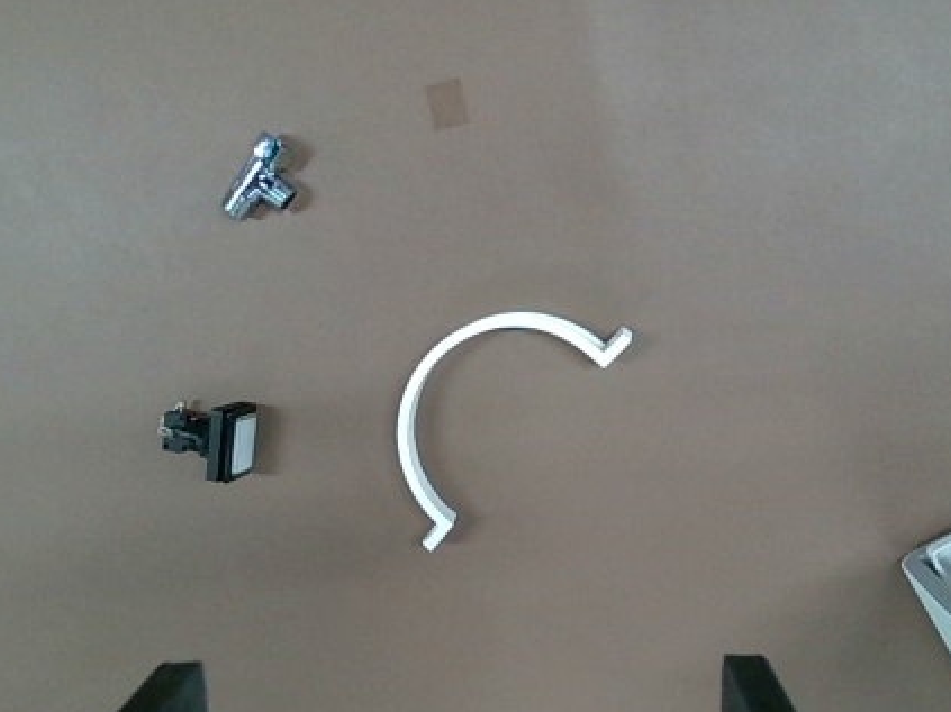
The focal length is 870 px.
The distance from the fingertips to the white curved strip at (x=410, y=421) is 423 millimetres.
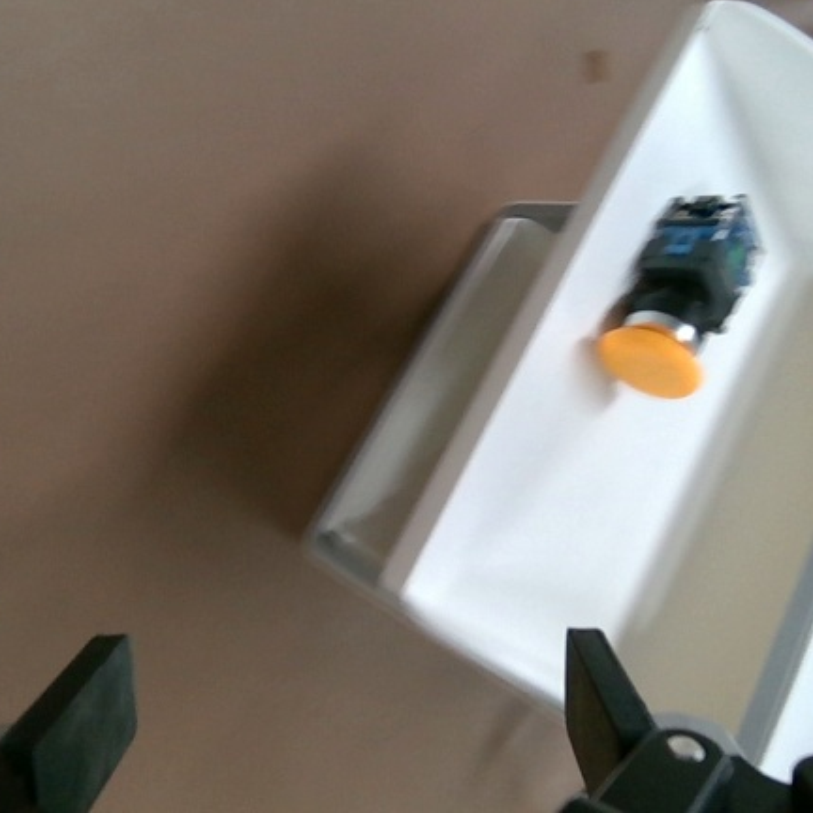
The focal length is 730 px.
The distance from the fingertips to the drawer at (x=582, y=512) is 146 millimetres.
